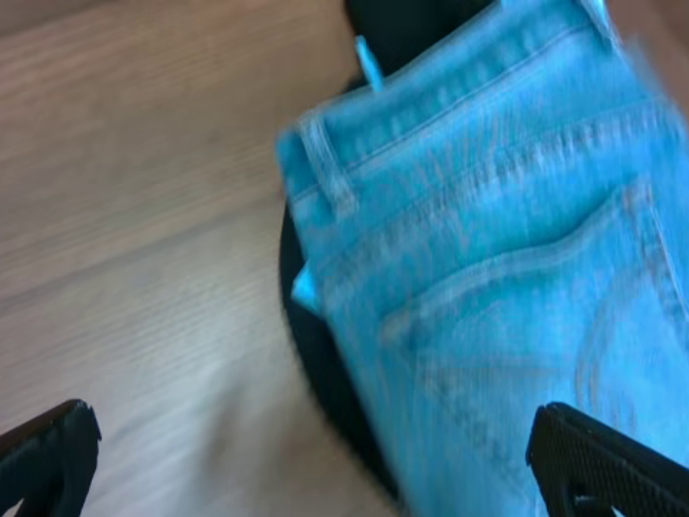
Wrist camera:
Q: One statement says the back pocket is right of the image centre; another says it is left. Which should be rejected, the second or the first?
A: the second
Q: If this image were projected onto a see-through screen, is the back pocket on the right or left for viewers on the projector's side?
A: right
